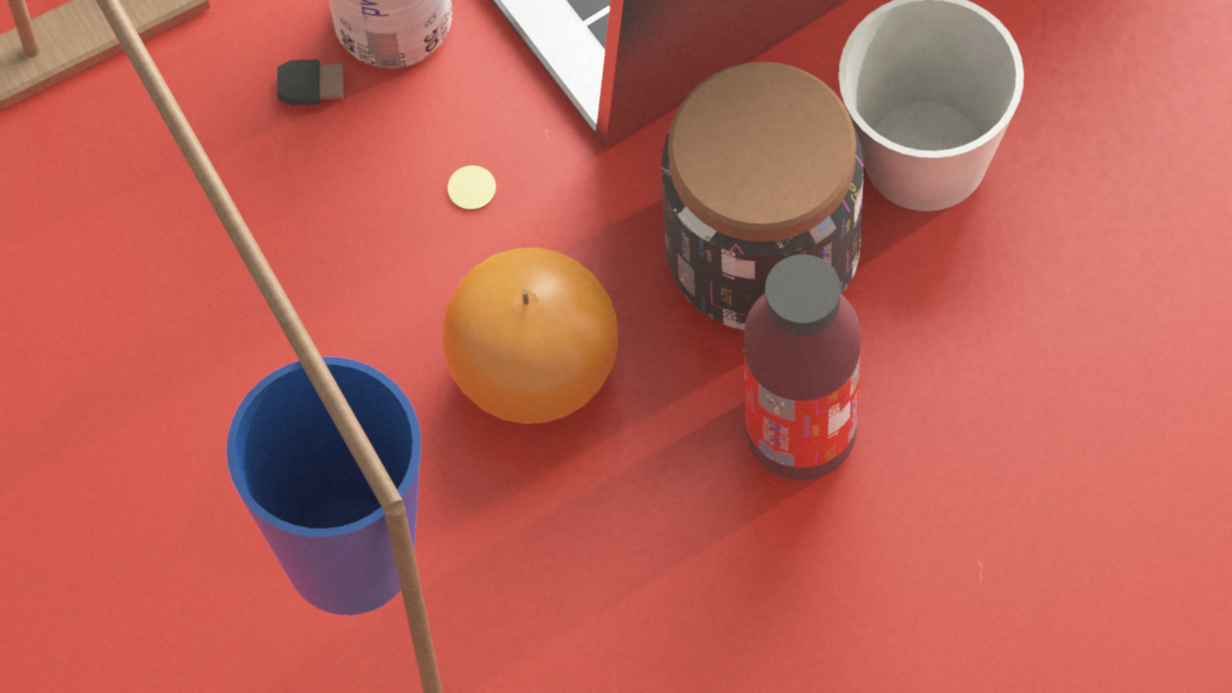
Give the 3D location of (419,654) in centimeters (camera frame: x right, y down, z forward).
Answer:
(-7.2, 11.4, 165.0)

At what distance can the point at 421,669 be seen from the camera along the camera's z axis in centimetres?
166.6

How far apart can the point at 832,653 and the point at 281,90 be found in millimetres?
357

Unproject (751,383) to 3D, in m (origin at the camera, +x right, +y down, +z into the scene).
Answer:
(0.056, 0.015, 1.846)

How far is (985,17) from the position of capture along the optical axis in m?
1.909

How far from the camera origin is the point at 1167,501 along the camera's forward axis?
1.899m

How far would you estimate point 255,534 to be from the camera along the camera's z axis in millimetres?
1907

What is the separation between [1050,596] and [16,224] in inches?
18.94

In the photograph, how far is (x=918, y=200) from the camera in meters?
1.944

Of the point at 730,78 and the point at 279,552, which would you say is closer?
the point at 279,552

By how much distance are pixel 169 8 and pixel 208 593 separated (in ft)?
0.904

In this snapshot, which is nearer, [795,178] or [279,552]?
[279,552]

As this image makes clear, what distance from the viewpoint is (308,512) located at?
5.401 feet

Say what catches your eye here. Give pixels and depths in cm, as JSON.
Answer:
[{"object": "bottle", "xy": [802, 371], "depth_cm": 181.0}, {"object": "cup", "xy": [929, 98], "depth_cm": 197.3}]

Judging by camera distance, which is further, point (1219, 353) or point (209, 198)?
point (1219, 353)

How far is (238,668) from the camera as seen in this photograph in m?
1.882

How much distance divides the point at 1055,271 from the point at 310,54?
346 mm

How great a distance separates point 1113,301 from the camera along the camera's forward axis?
1937 millimetres
